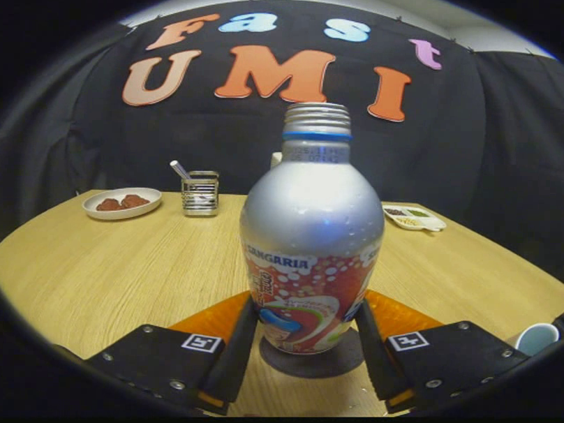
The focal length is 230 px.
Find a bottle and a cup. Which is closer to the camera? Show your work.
Bottle: at (313, 222), depth ≈ 8.1 cm
Cup: at (198, 187), depth ≈ 41.6 cm
Depths: 8.1 < 41.6
Closer to the camera: bottle
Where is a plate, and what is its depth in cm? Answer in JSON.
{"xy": [117, 194], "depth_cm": 45.8}
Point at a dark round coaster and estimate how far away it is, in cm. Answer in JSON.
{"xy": [325, 365], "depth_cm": 14.5}
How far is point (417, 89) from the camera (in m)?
0.608
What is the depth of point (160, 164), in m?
0.679
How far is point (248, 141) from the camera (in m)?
0.674
